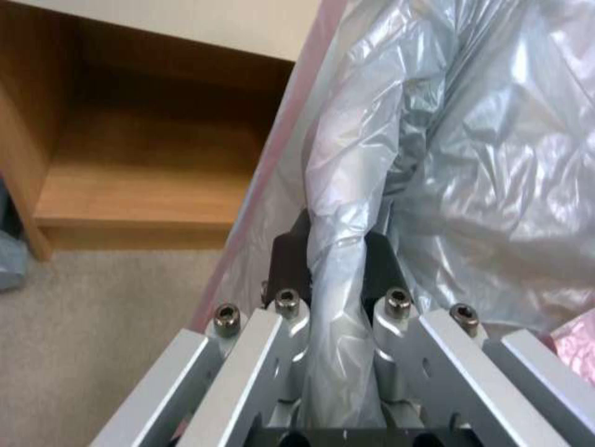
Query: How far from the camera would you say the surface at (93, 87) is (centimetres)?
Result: Depth: 53.2 cm.
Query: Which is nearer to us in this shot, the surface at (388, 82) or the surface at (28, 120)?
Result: Looks like the surface at (388, 82).
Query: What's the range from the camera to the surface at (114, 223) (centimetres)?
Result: Looks like 41.7 cm.
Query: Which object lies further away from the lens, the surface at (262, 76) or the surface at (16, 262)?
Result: The surface at (262, 76) is the farther one.
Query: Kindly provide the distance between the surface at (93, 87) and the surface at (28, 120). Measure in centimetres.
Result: Around 19.1 cm, point to point.
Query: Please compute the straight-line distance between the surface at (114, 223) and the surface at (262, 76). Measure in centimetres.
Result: Estimated: 38.9 cm.
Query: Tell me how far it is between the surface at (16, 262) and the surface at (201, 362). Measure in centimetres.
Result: Around 42.9 cm.
